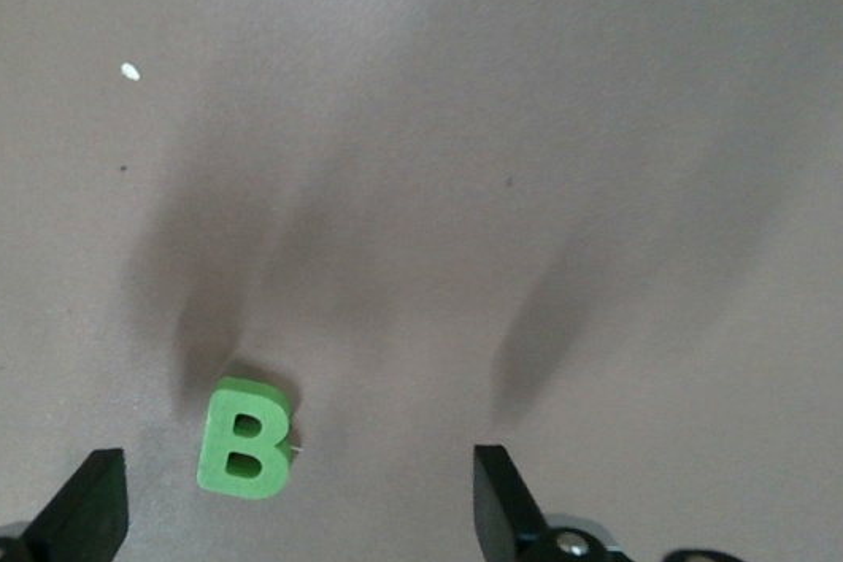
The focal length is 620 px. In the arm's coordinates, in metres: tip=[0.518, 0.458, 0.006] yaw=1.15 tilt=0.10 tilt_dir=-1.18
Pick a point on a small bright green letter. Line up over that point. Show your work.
Small bright green letter: pixel (246, 451)
Going straight down, the gripper lands at: (304, 438)
Gap right in the picture ≈ -0.015 m
Gap up in the picture ≈ 0.000 m
Picture right, in the arm's axes = (cos(yaw), sin(yaw)) = (cos(1.15), sin(1.15)) = (0.408, 0.913)
Picture up, in the arm's axes = (-sin(yaw), cos(yaw)) = (-0.913, 0.408)
Move = gap right × picture right + gap up × picture up = -0.015 × (0.408, 0.913) + 0.000 × (-0.913, 0.408) = (-0.006, -0.014) m
New position = tip + move = (0.518, 0.458) + (-0.006, -0.014) = (0.512, 0.444) m
Distance to move = √((-0.006)² + (-0.014)²) = 0.015 m
Lined up already (within 0.02 m)? 0.015 < 0.02, so yes
